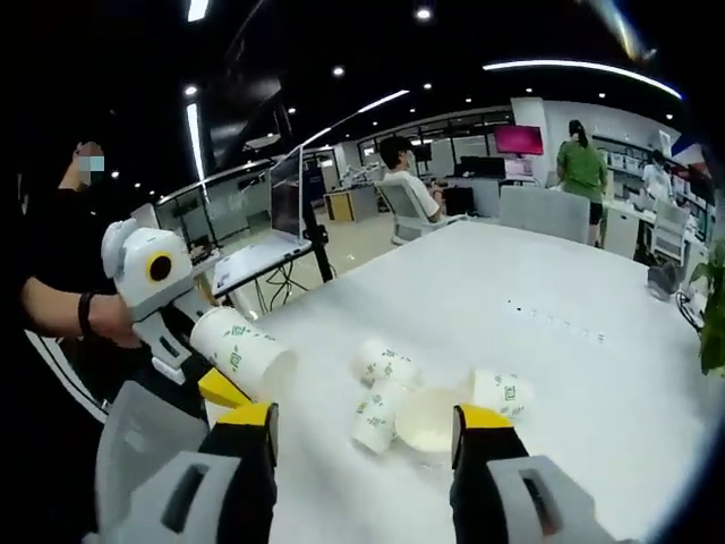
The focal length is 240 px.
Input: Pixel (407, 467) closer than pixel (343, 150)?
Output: Yes.
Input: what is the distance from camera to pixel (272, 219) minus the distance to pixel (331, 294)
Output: 5.1 inches.
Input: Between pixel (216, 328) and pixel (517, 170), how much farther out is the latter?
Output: 72.1 inches.
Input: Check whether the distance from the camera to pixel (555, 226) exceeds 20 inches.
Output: Yes.
